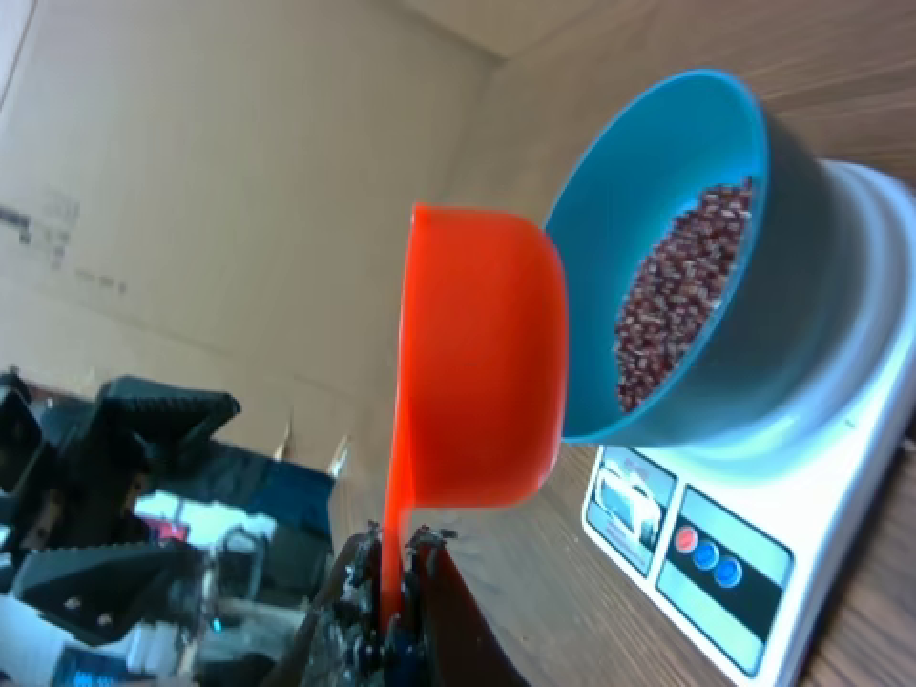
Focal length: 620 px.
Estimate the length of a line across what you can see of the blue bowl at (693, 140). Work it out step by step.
Real size ≈ 15.4 cm
Opposite edges: (679, 74), (709, 435)
Apparent size = sqrt((709 - 679)^2 + (435 - 74)^2) = 362 px
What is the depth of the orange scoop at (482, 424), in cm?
10.9
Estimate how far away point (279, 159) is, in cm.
99.5
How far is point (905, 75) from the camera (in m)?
0.285
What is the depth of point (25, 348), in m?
1.027
